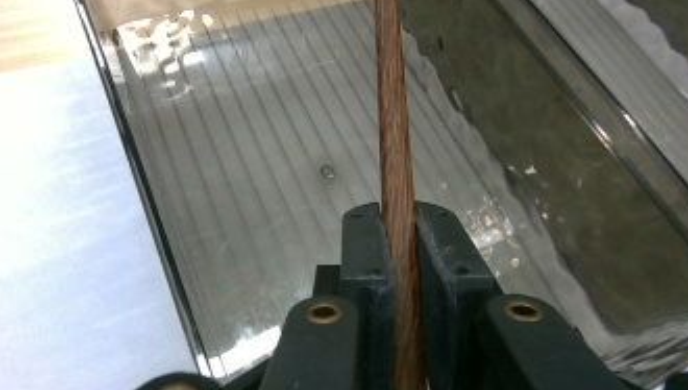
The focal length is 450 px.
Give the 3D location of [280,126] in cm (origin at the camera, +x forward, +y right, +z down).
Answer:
(23.1, -3.2, -3.5)

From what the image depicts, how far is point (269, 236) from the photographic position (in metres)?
0.202

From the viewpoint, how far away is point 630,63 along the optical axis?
11.63 inches

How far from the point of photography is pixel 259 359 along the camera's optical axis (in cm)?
17.6

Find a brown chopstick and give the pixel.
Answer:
(392,157)

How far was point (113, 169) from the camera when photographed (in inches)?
8.25

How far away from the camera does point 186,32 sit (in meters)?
0.253

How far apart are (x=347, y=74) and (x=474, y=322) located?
0.664 feet

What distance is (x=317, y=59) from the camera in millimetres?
256

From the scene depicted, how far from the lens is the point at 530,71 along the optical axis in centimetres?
19.6

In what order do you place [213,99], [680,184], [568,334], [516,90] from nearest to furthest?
[568,334]
[680,184]
[516,90]
[213,99]

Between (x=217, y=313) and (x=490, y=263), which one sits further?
(x=490, y=263)

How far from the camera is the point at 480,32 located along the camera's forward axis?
0.215 metres

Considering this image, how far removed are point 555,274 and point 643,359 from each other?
0.163ft

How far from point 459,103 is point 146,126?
160 millimetres

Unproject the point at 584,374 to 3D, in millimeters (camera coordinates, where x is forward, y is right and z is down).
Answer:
(54, 30, 22)

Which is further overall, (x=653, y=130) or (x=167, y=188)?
(x=653, y=130)

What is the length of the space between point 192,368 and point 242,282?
38 millimetres
